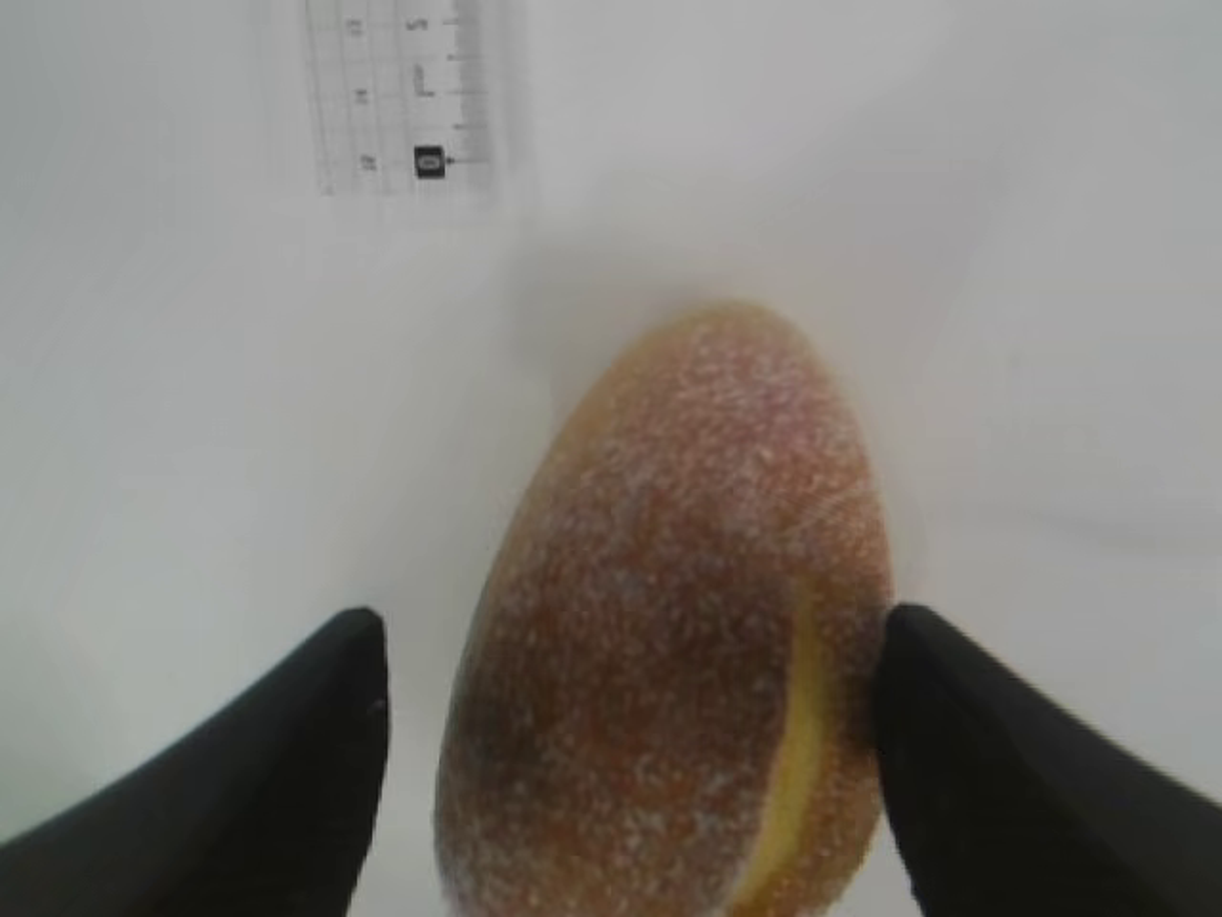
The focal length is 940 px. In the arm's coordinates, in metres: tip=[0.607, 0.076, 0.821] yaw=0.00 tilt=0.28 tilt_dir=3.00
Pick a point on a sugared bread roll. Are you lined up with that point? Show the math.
Sugared bread roll: pixel (671, 631)
Going straight down, the gripper lands at: (630, 674)
Gap right in the image ~ 0.007 m
Gap up in the image ~ 0.011 m
Image right, in the arm's axes = (cos(yaw), sin(yaw)) = (cos(0.00), sin(0.00)) = (1.000, 0.000)
Image up, in the arm's axes = (-sin(yaw), cos(yaw)) = (0.000, 1.000)
Move = gap right * image right + gap up * image up = 0.007 * (1.000, 0.000) + 0.011 * (0.000, 1.000) = (0.007, 0.011) m
New position = tip + move = (0.607, 0.076) + (0.007, 0.011) = (0.614, 0.087) m
Length of the move = sqrt(0.007**2 + 0.011**2) = 0.013 m
Lined up (within 0.02 m)? 0.013 < 0.02, so yes
